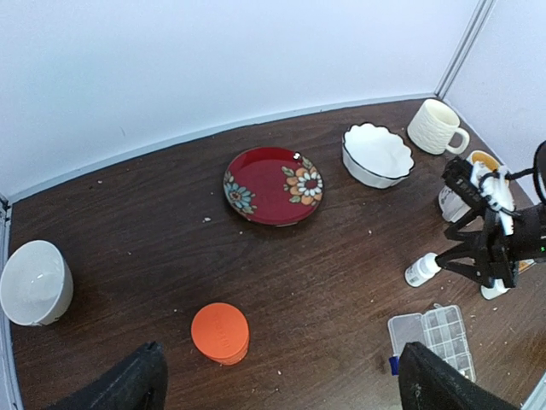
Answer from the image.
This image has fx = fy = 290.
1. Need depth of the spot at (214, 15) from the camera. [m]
0.362 m
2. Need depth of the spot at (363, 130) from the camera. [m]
0.517 m
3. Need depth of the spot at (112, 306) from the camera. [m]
0.328 m
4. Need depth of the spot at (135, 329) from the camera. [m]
0.318 m
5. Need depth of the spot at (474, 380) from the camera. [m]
0.316 m
